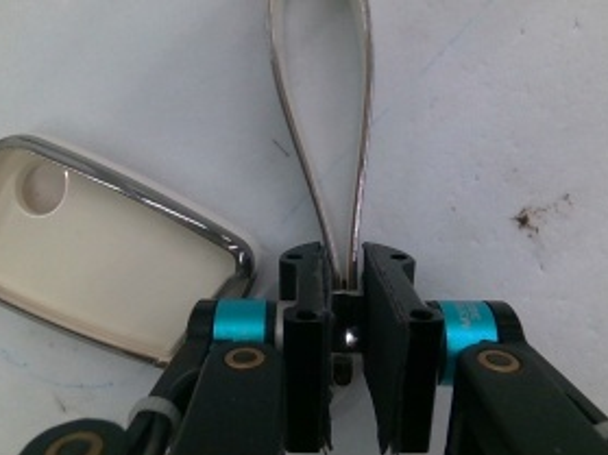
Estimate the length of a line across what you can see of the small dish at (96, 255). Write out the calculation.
Physical span ≈ 4.3 cm
Opposite edges: (68, 329), (135, 177)
Span in the image = sqrt((135 - 68)^2 + (329 - 177)^2) = 166 px
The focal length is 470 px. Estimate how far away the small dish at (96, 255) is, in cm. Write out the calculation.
Distance from the camera = focal length * physical span / span in the image = 470 * 4.3 / 166 = 12.2 cm
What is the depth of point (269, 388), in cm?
6.3
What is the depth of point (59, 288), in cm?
12.2
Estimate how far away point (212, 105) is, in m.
0.112
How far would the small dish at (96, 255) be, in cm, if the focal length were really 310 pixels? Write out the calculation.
Distance from the camera = focal length * physical span / span in the image = 310 * 4.3 / 166 = 8.0 cm
